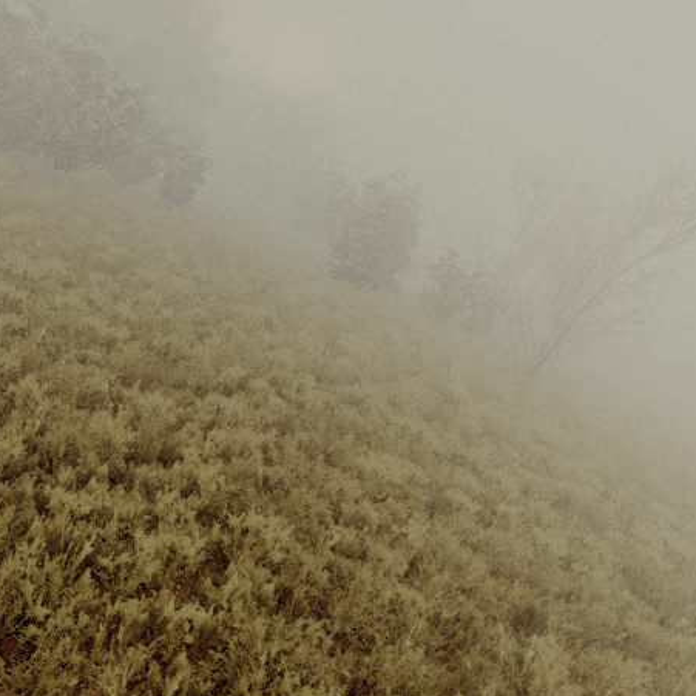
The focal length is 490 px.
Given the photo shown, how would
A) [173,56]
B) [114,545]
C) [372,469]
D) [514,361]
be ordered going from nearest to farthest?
1. [114,545]
2. [372,469]
3. [514,361]
4. [173,56]

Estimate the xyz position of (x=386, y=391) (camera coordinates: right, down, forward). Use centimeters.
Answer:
(82, 93, 1121)

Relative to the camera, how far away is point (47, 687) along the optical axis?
3.31 meters

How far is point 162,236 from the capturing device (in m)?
17.5

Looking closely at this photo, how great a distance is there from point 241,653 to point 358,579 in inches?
53.5

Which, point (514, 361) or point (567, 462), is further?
point (514, 361)

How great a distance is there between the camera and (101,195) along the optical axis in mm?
21529

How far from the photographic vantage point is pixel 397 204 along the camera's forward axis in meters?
32.0

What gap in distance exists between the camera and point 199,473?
576 cm

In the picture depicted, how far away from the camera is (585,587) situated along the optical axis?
22.4 feet

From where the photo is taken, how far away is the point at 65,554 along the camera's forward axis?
4135 millimetres

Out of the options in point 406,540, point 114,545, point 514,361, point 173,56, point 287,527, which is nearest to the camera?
point 114,545

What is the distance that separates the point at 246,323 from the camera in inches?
507

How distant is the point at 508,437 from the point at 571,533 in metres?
4.02

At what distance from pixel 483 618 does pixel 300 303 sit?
35.3 feet

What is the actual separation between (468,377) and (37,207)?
1456 centimetres

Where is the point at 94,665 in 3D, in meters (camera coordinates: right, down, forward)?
(-1.91, 2.38, 3.73)

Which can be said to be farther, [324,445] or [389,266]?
[389,266]

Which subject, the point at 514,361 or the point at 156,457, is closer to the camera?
the point at 156,457

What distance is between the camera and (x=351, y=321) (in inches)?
676

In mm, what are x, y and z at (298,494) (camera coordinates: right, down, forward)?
(-607, 1725, 5959)

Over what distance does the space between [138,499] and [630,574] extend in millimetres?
7258

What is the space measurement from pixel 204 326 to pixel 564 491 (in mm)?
8410
